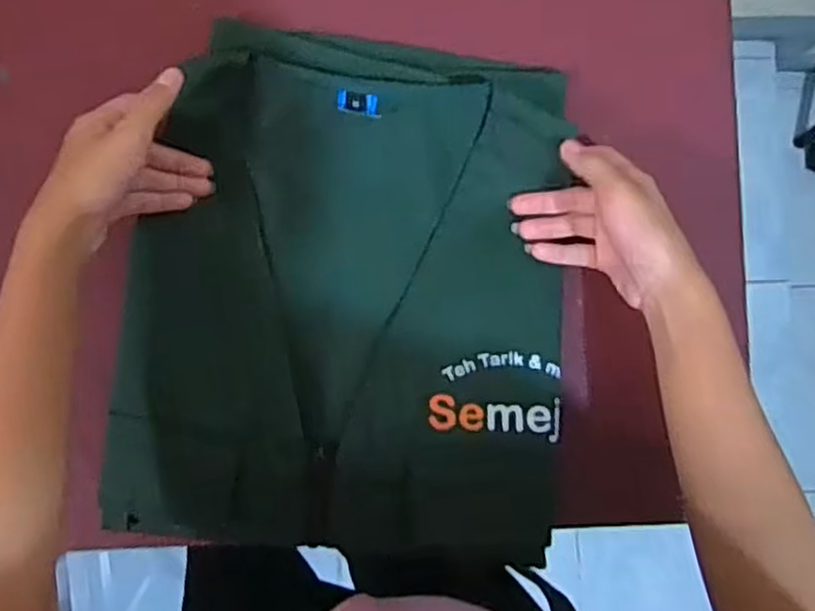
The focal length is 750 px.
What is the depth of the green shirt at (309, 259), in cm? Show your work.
Edge pixels: (350, 36), (350, 557)
Real size ≈ 32.7 cm
Apparent size = 557 - 36 = 521 px
Depth = focal length * real size / apparent size = 750 * 32.7 / 521 = 47.1 cm
